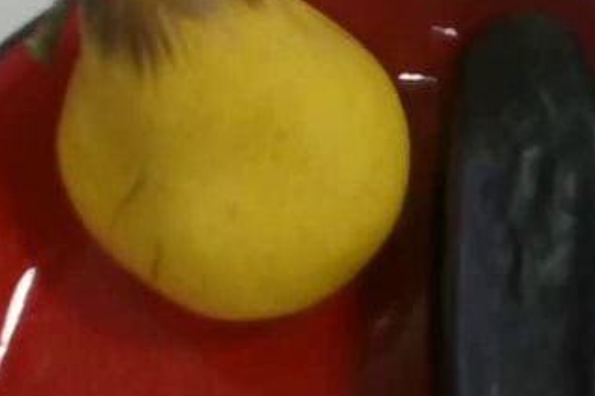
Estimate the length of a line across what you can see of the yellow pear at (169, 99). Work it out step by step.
Actual span ≈ 8.6 cm
Edge pixels: (50, 10), (374, 254)
Span in the image = √((374 - 50)² + (254 - 10)²) = 406 px
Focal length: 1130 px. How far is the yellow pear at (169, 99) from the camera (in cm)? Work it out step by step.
Distance from the camera = focal length · actual span / span in the image = 1130 · 8.6 / 406 = 23.9 cm
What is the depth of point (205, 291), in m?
0.242
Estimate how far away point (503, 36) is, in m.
0.253
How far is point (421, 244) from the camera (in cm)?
27.4
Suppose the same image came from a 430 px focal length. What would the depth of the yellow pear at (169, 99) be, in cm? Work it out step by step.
Distance from the camera = focal length · actual span / span in the image = 430 · 8.6 / 406 = 9.1 cm
